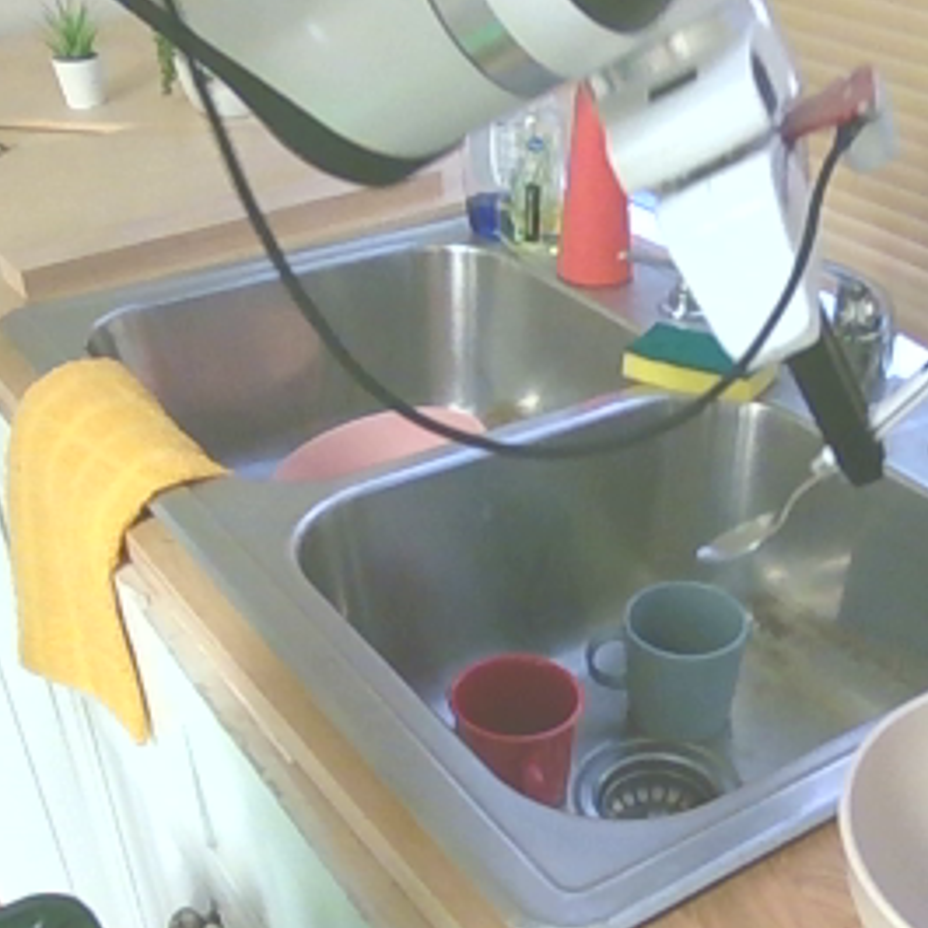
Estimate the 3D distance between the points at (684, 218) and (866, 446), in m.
0.171
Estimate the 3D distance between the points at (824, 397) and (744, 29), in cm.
16.7
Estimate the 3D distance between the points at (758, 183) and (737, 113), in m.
0.027
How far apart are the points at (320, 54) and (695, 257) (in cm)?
15.7
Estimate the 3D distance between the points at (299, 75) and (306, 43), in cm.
1.1
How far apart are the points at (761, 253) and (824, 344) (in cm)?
10.3
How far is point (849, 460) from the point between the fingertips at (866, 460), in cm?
1.4
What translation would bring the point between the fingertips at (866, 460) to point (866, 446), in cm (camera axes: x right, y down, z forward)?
-0.3, -0.5, -1.5
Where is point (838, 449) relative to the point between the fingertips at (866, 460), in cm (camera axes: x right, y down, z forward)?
-1.6, -0.4, -1.2
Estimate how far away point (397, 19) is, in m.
0.485
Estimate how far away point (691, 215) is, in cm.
53.5
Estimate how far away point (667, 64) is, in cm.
55.4
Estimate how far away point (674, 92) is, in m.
0.542
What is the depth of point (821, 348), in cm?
62.7
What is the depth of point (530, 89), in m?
0.505
